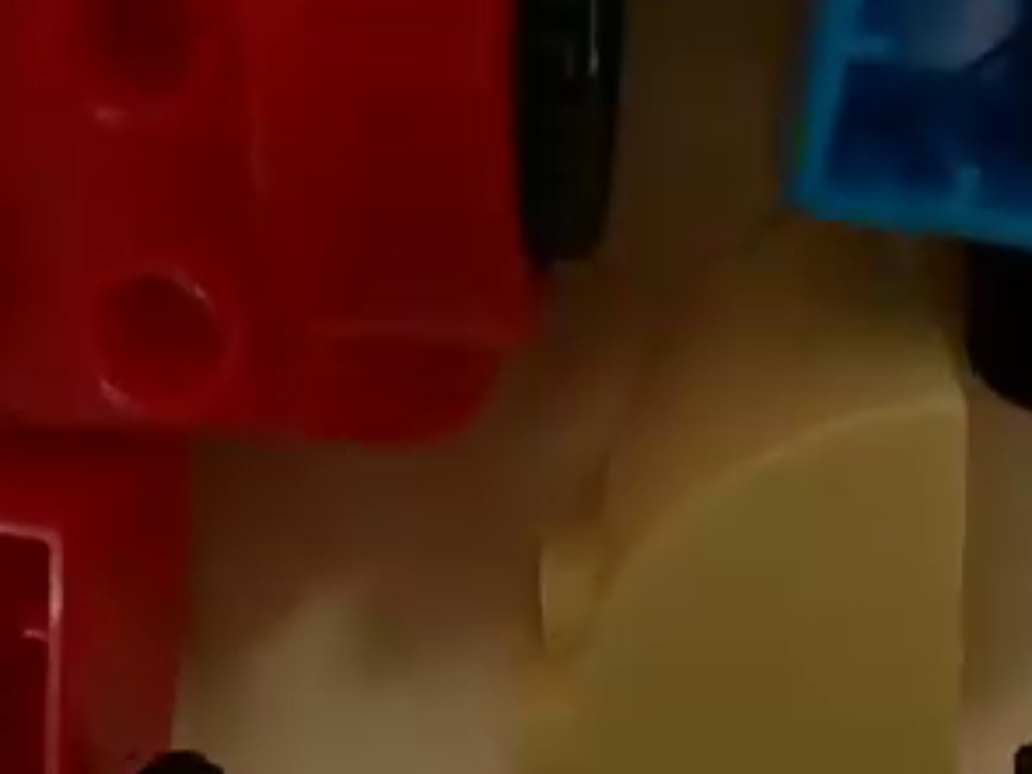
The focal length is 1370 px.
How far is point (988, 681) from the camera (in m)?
0.11
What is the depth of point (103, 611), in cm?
8.4
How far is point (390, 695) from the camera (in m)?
0.11
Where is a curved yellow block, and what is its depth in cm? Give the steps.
Pixel: (750, 618)
Opposite edges: (570, 678), (955, 688)
Size in the image = √((955 - 570)² + (688 - 678)²) = 385 px
True size ≈ 2.1 cm
Depth = focal length · true size / size in the image = 1370 · 2.1 / 385 = 7.5 cm
